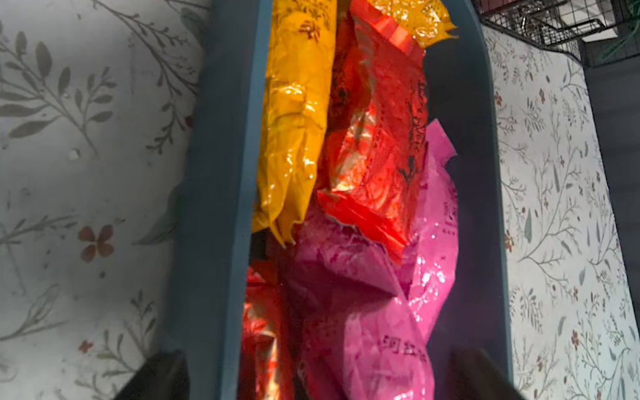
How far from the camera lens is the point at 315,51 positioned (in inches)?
5.72

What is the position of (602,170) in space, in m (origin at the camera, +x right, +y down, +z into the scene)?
(0.406, -0.044, 0.625)

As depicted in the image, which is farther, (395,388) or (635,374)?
(635,374)

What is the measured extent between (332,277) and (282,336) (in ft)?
0.079

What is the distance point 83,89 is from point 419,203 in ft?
0.447

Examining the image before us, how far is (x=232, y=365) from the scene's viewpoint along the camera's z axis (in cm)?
11.1

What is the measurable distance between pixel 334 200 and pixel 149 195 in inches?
2.81

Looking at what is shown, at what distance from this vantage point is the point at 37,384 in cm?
13.7

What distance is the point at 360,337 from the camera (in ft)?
0.433

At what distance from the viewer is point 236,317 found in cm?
11.1

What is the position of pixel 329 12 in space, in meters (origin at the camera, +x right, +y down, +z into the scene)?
(0.004, -0.067, 0.155)

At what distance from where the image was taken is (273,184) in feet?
0.428

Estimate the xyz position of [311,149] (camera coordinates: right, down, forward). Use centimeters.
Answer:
(-0.3, -1.6, 13.9)

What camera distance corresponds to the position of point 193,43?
6.99 inches

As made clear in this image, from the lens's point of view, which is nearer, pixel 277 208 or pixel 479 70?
pixel 277 208

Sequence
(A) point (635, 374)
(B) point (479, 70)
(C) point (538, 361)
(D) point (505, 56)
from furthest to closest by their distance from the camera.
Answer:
(A) point (635, 374) → (D) point (505, 56) → (C) point (538, 361) → (B) point (479, 70)

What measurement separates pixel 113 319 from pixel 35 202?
1.78 inches

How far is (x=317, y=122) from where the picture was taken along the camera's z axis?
0.462ft

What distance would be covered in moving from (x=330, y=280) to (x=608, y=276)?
0.561m

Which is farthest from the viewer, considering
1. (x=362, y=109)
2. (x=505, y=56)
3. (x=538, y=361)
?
(x=505, y=56)

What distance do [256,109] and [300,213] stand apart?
0.035 m

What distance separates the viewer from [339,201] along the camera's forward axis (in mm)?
148

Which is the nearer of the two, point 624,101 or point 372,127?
point 372,127
